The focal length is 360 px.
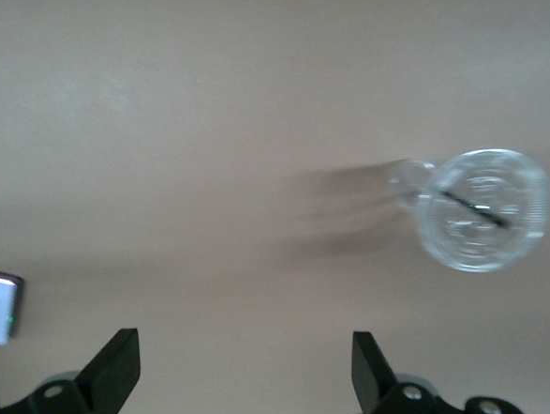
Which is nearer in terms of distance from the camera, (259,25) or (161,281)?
(259,25)

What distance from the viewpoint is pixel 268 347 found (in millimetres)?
455

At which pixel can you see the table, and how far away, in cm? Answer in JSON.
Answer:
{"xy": [243, 372], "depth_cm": 46.3}

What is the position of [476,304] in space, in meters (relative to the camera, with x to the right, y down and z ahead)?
(0.249, 0.120, 0.444)

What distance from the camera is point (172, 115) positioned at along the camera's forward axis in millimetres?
398

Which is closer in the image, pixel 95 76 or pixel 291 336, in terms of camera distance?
pixel 95 76

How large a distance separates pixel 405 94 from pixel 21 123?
16.75 inches

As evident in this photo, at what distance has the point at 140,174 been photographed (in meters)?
0.411

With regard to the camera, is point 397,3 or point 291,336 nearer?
point 397,3

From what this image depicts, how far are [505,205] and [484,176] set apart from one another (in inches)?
1.17

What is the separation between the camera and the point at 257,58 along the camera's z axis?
386mm

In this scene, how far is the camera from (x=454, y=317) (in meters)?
0.448

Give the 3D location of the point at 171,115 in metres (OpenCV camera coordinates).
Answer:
(-0.113, -0.100, 0.398)

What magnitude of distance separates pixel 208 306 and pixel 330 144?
243mm

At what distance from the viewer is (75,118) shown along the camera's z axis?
0.399 m

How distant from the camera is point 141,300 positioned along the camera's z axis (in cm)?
44.3

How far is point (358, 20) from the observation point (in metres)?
0.379

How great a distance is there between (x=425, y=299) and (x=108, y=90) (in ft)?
1.448
